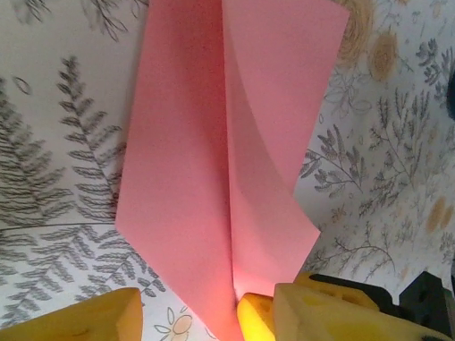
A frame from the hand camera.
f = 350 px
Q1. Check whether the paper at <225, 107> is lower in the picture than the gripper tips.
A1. No.

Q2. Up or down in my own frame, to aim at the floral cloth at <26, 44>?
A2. It has to go up to point at the floral cloth.

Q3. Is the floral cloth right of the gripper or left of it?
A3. For the floral cloth, it's left.

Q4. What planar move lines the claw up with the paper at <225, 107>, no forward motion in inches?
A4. 0.3 inches right and 1.4 inches up, roughly.

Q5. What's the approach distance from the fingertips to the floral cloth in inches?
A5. Something like 1.1 inches.

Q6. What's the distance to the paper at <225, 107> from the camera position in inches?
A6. 5.4 inches or so.

